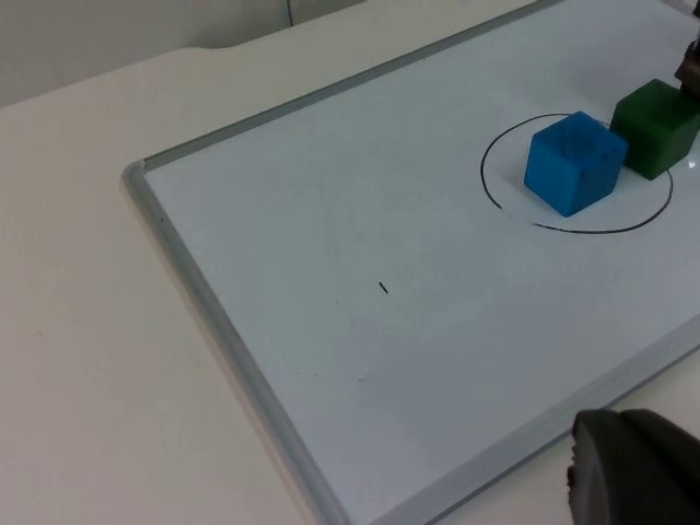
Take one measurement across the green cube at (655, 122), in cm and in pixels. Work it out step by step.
Actual size ~ 6.8 cm
Edges: (633, 168), (673, 87)
Size in pixels = sqrt((673 - 633)**2 + (168 - 87)**2) = 90 px
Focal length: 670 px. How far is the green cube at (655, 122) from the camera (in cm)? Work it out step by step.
Depth = focal length * actual size / size in pixels = 670 * 6.8 / 90 = 50.6 cm
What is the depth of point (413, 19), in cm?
73.1
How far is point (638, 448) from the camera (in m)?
0.100
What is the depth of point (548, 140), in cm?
49.9
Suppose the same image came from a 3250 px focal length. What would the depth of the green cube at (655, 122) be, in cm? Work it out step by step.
Depth = focal length * actual size / size in pixels = 3250 * 6.8 / 90 = 245.6 cm
